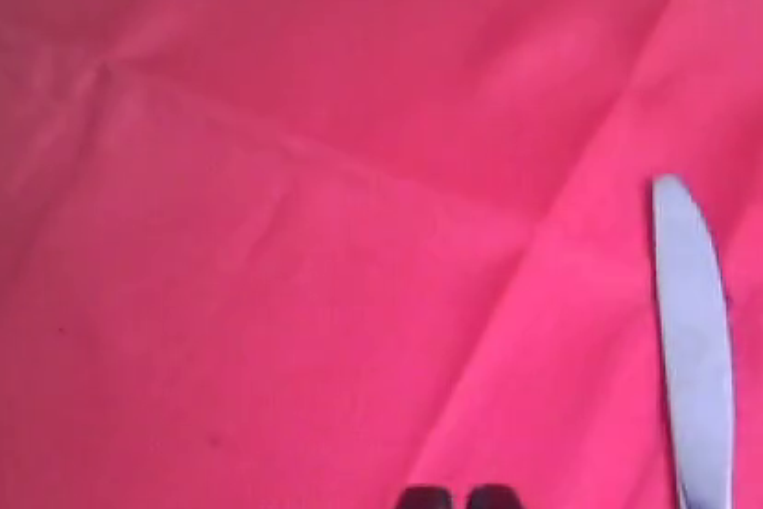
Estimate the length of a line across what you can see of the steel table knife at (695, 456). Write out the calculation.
Physical span ≈ 1.5 cm
Edge pixels: (673, 459), (733, 453)
Apparent span = √((733 − 673)² + (459 − 453)²) = 60 px
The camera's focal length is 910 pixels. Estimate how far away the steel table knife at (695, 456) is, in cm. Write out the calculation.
Depth = focal length × physical span / apparent span = 910 × 1.5 / 60 = 22.8 cm
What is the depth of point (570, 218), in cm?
26.4
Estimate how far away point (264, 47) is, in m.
0.29
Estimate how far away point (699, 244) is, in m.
0.25
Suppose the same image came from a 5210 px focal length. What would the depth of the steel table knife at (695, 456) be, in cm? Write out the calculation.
Depth = focal length × physical span / apparent span = 5210 × 1.5 / 60 = 130.2 cm
